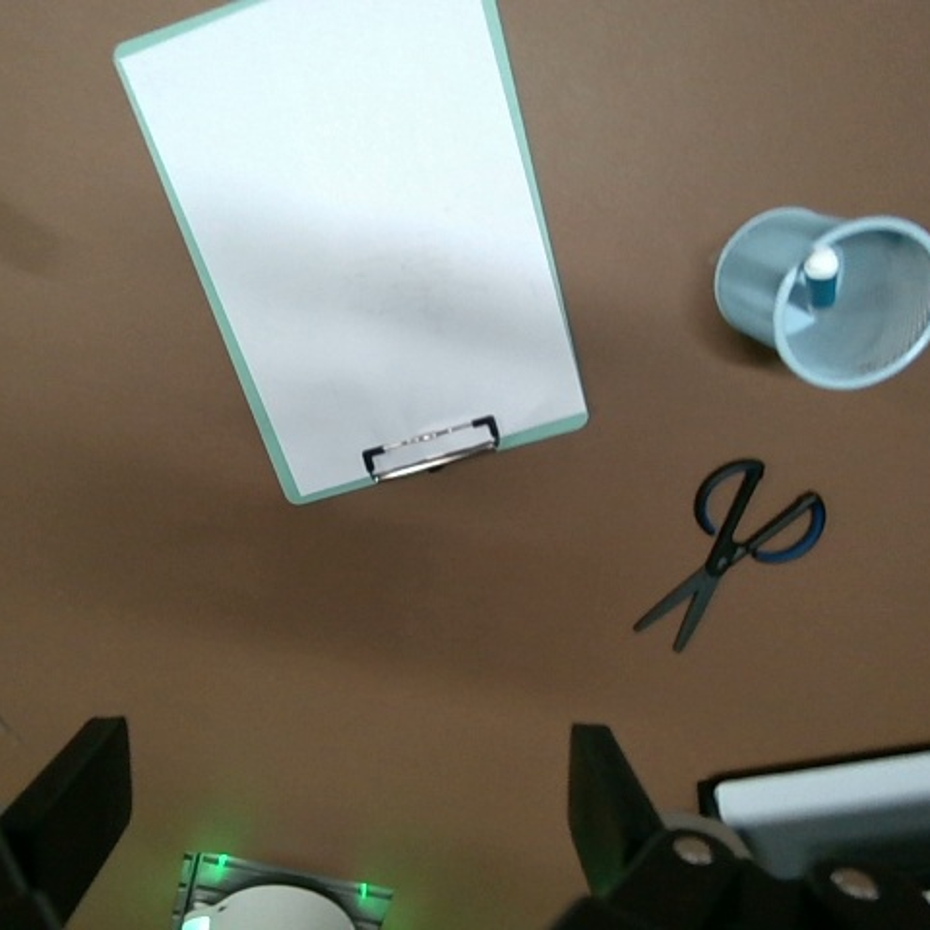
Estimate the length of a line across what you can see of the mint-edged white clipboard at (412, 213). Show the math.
Real size ≈ 22.0 cm
Endpoints: (198, 271), (533, 181)
Size in pixels = √((533 − 198)² + (271 − 181)²) = 347 px
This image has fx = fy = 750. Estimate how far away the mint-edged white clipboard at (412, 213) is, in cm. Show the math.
Depth = focal length × real size / size in pixels = 750 × 22.0 / 347 = 47.6 cm
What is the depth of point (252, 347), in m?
0.50
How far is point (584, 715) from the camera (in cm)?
61.3
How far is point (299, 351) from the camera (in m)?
0.50
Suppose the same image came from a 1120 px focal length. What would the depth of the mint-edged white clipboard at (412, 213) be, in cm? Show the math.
Depth = focal length × real size / size in pixels = 1120 × 22.0 / 347 = 71.0 cm
